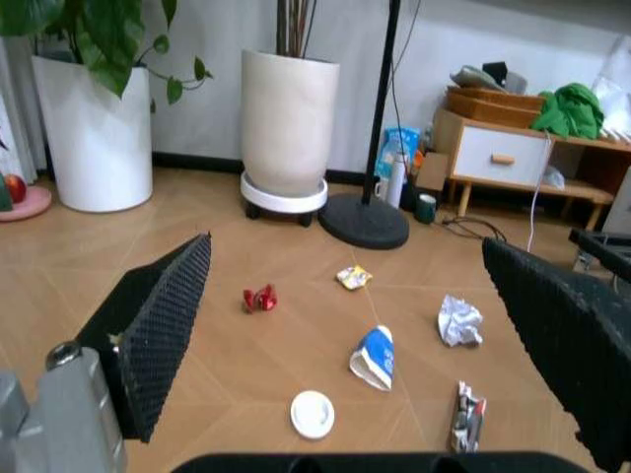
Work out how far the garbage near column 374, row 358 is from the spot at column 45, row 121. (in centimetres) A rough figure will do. 130 centimeters
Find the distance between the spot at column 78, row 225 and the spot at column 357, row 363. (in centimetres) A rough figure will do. 106 centimeters
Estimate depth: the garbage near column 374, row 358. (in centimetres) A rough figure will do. 77 centimeters
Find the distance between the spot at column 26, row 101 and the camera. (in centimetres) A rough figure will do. 128 centimeters
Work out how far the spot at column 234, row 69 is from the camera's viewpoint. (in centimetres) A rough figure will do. 161 centimeters
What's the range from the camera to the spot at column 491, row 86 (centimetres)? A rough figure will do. 151 centimeters
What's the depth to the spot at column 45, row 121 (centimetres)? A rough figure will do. 115 centimeters
